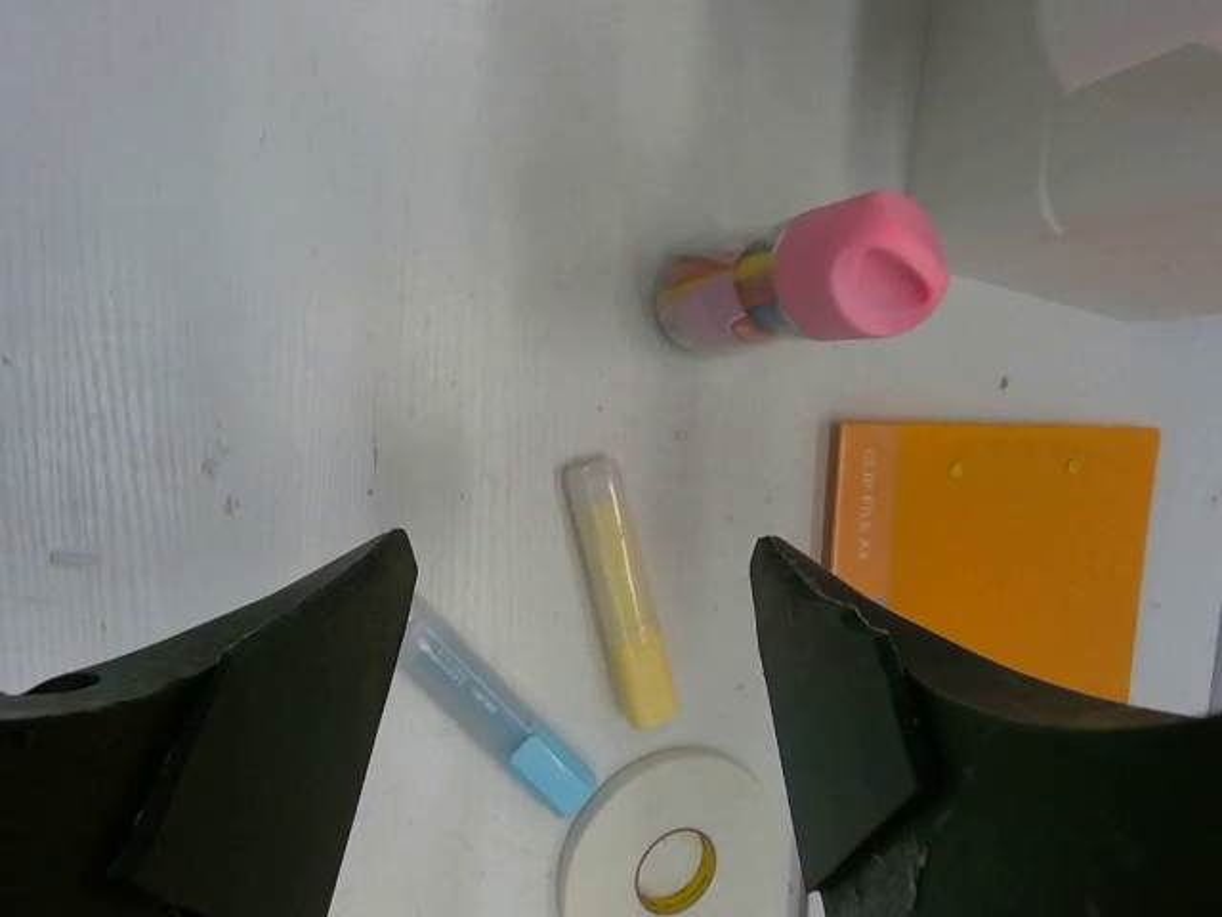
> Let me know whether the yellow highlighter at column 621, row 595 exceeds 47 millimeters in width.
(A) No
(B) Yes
(A) No
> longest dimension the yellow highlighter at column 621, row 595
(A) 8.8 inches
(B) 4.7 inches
(B) 4.7 inches
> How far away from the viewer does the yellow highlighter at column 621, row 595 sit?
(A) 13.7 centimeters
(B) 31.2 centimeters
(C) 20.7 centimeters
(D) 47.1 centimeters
(B) 31.2 centimeters
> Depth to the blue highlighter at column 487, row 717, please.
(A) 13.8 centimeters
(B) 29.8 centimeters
(B) 29.8 centimeters
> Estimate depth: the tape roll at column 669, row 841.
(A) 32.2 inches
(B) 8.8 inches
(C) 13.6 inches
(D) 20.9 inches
(C) 13.6 inches
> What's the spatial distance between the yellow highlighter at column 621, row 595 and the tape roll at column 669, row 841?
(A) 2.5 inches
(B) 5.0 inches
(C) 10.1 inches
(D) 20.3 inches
(B) 5.0 inches
